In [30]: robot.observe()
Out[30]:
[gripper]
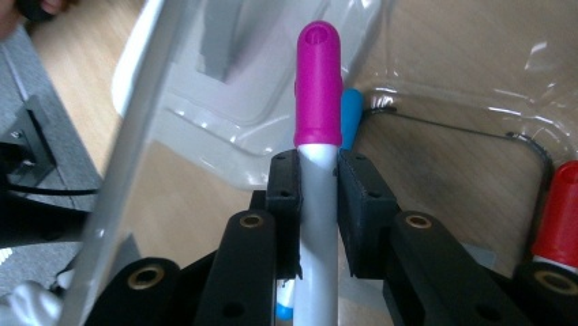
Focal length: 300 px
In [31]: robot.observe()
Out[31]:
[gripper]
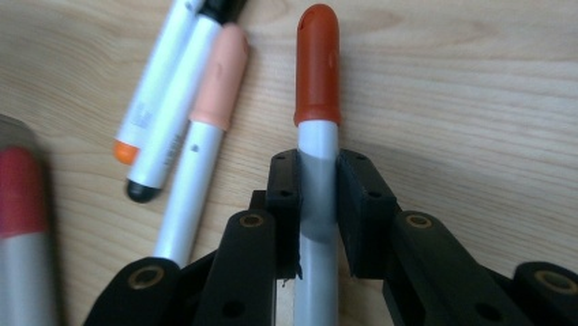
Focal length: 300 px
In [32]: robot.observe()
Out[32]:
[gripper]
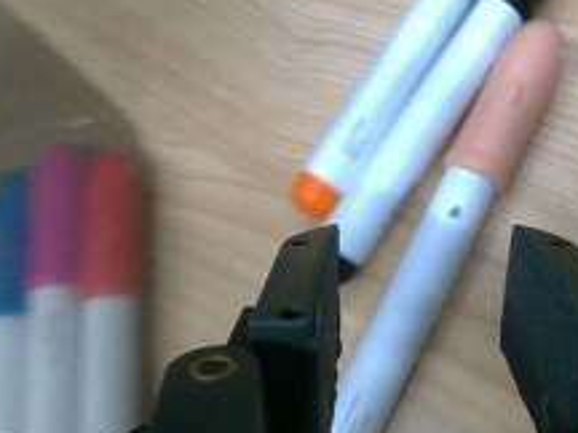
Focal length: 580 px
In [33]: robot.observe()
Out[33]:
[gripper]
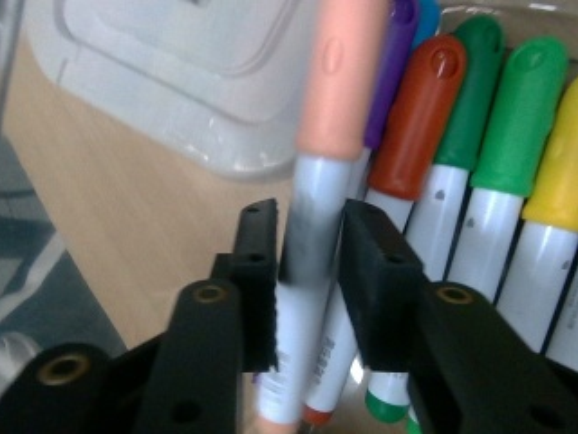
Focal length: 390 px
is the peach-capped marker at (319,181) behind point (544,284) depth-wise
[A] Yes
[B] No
B
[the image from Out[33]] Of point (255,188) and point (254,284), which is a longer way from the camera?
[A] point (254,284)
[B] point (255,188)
B
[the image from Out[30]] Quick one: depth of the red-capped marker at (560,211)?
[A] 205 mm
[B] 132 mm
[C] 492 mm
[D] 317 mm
B
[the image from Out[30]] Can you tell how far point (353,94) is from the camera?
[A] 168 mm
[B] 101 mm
A
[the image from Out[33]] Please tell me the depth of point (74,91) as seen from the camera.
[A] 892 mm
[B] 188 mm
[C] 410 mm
B
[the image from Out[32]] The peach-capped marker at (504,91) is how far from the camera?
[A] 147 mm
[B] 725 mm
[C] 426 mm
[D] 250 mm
A
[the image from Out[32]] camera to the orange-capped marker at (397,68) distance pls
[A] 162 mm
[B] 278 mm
A
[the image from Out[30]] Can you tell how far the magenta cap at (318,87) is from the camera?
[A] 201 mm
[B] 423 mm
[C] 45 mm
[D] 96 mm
D
